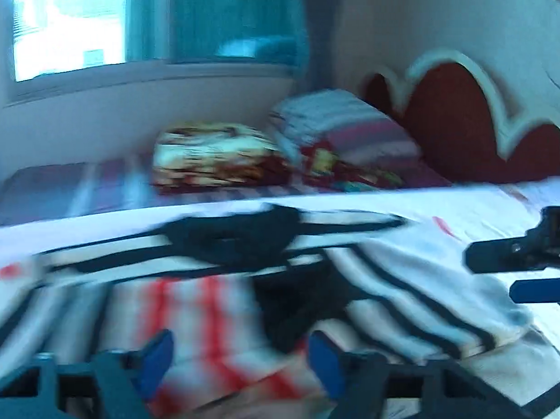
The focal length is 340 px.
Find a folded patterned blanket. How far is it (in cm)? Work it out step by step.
Position in the image: (214, 161)
Edges: (152, 160), (279, 151)
Span in pixels = √((279 - 152)² + (160 - 151)²) = 127 px
Real span ≈ 46.5 cm
Depth = focal length × real span / span in pixels = 340 × 46.5 / 127 = 124.5 cm
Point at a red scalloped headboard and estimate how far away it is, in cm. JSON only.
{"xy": [469, 125], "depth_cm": 114.5}
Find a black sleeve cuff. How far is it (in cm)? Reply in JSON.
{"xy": [287, 316], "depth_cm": 22.6}
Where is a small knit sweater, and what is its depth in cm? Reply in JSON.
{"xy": [401, 293], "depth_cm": 24.9}
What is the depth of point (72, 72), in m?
1.41
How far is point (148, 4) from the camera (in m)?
1.41
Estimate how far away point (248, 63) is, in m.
1.68
